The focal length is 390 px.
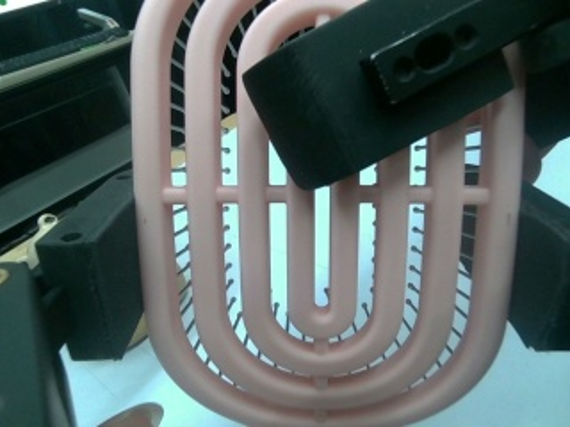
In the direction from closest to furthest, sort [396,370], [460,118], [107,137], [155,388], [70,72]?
[460,118], [396,370], [155,388], [70,72], [107,137]

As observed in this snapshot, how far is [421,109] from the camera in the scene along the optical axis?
0.060 metres

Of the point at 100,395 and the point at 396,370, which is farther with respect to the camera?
the point at 100,395

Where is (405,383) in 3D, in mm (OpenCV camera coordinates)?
(26, 36, 82)

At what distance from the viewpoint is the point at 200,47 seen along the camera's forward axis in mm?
74

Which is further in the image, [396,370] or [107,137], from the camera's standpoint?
[107,137]

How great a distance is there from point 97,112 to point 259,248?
1848 millimetres

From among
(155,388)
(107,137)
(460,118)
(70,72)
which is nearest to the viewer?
(460,118)

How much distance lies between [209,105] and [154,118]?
11 millimetres

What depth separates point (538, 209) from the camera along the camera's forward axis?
74 mm

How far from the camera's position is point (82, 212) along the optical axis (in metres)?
0.077

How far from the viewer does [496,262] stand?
0.250 feet

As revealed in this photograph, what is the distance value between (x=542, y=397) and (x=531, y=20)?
0.193m

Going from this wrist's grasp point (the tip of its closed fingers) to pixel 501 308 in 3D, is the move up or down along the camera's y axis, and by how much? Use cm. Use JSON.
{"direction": "down", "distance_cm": 2.4}

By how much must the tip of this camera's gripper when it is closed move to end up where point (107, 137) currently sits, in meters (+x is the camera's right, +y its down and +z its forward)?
(-0.797, -0.333, 1.629)

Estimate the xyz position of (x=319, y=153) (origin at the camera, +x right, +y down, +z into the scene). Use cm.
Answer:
(0.6, -1.1, 6.9)

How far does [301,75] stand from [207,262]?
0.041 meters

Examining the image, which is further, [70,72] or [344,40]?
[70,72]

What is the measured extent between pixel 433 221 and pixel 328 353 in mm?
35

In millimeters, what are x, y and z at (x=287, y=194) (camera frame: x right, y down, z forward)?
(1, -4, 74)

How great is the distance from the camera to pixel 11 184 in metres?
1.500

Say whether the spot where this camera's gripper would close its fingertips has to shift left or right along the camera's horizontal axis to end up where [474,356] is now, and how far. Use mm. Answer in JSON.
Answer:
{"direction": "right", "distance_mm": 33}

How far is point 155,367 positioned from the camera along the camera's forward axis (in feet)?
0.834

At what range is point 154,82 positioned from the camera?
0.076 m

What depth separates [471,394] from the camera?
0.195 meters

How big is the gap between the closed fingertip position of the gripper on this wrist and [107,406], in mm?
213

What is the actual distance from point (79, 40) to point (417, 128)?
5.311 feet
